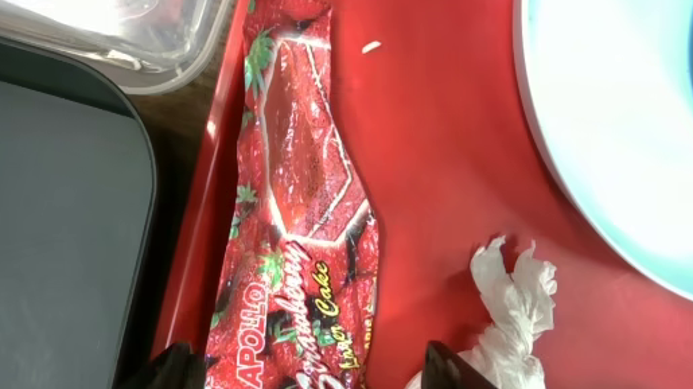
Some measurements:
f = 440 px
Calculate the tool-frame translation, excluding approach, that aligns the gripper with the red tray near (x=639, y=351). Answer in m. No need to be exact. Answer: right 0.12; down 0.04
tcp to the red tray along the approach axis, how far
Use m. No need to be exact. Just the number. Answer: 0.04
